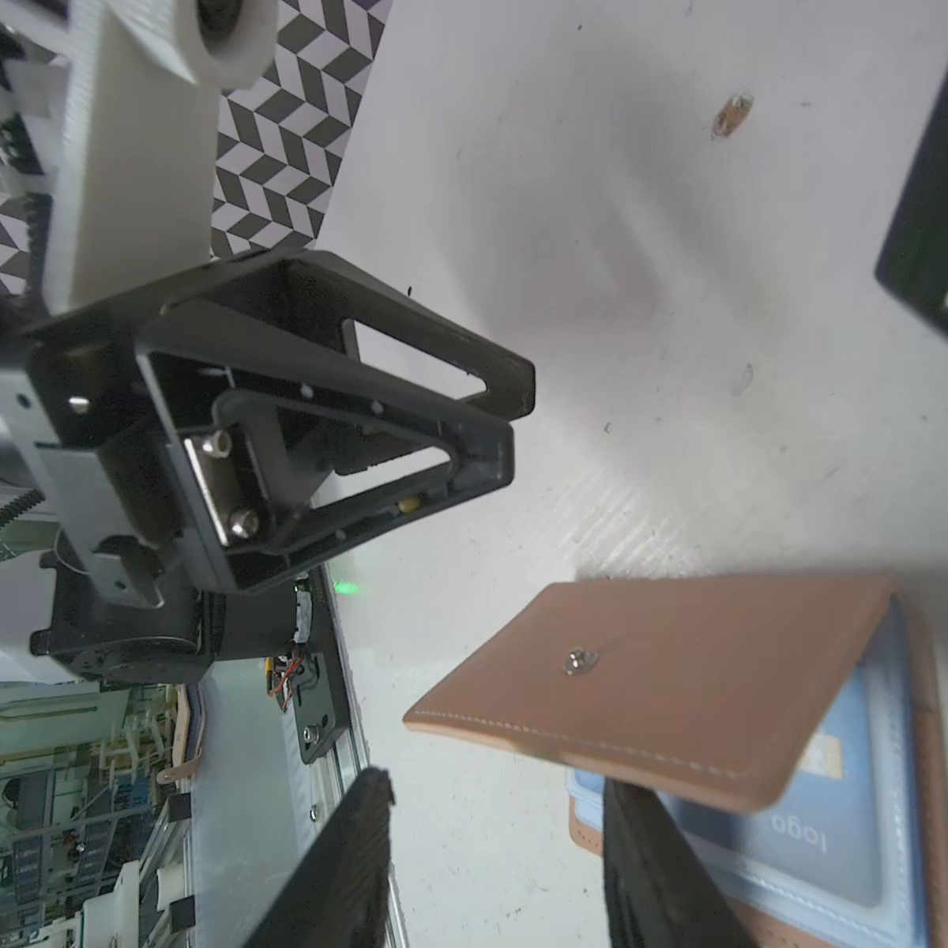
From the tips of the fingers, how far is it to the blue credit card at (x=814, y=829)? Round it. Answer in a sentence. The gap from the gripper tips to the blue credit card at (x=814, y=829) is around 4 in.
